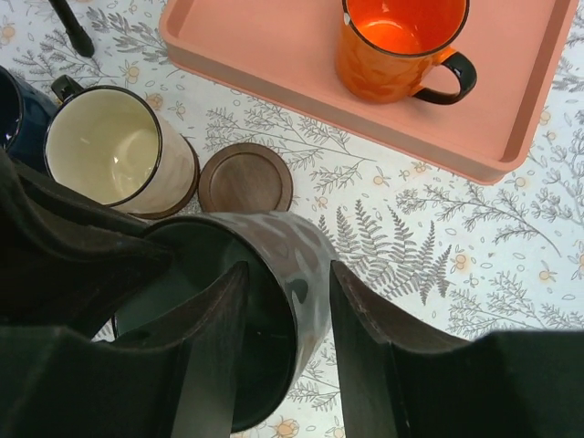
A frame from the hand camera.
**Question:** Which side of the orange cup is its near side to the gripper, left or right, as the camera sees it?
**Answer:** left

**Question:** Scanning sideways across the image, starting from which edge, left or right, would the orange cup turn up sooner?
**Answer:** right

